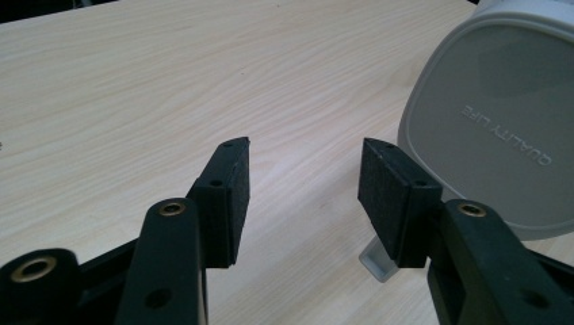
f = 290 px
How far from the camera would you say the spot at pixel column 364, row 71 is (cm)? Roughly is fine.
It's 36 centimetres away.
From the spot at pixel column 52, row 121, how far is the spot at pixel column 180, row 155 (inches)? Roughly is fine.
Around 5 inches, point to point.
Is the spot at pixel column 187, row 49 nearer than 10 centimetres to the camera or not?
no
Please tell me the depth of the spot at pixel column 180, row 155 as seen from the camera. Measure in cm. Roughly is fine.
26 centimetres.
